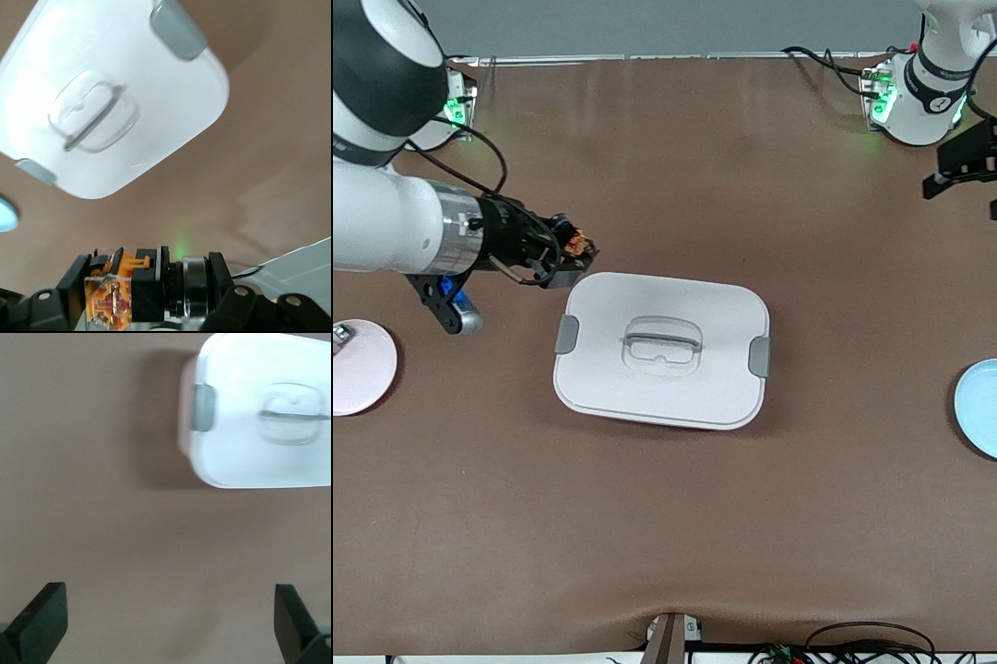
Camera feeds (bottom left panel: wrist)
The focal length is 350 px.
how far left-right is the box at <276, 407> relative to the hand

14.0 centimeters to the right

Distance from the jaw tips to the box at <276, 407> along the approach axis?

39.4 centimeters

